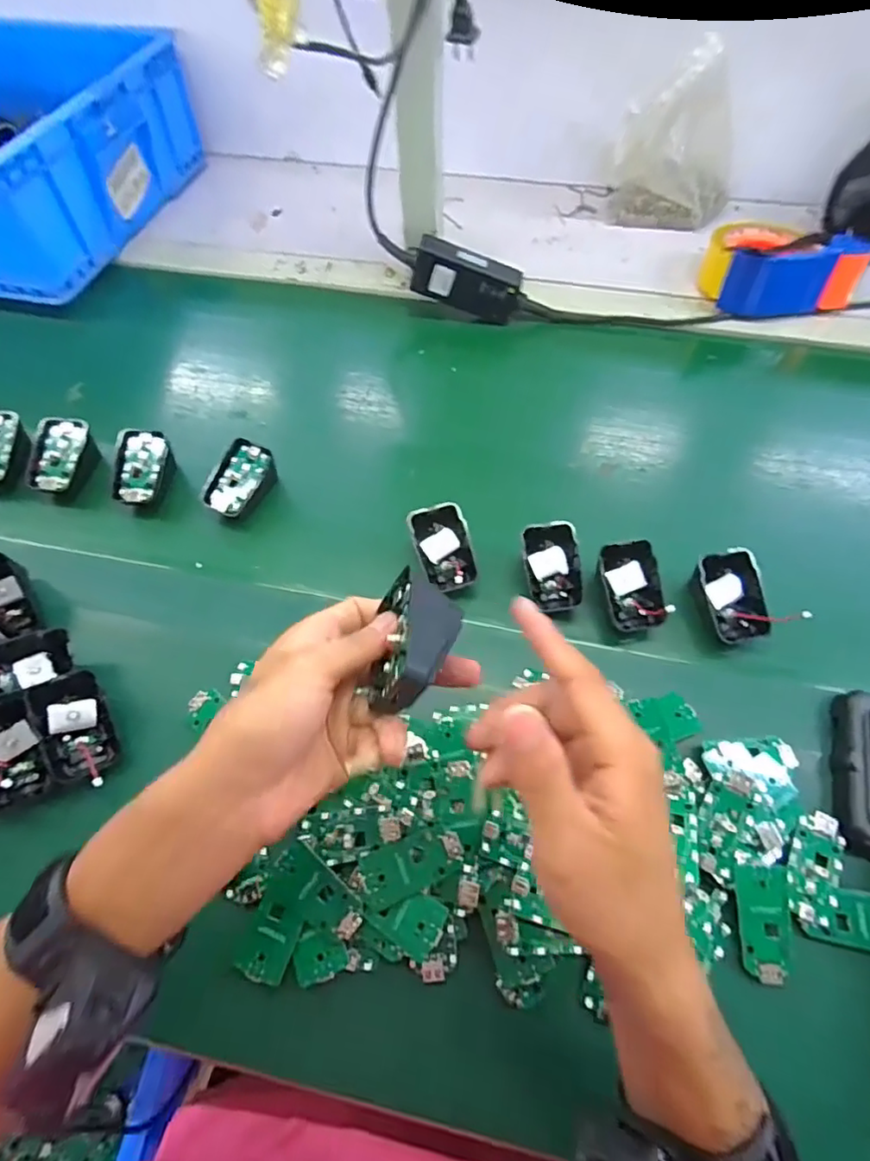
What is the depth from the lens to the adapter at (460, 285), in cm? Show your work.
Edge pixels: (413, 262), (518, 305)
Actual size across the view ≈ 12.5 cm
Size in the image = √((518 − 413)² + (305 − 262)²) = 113 px
Focal length ≈ 570 px
Depth = focal length × actual size / size in the image = 570 × 12.5 / 113 = 63.1 cm
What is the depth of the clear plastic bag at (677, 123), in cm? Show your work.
Edge pixels: (708, 32), (688, 231)
Actual size across the view ≈ 23.5 cm
Size in the image = √((708 − 688)² + (231 − 32)²) = 200 px
Depth = focal length × actual size / size in the image = 570 × 23.5 / 200 = 67.0 cm
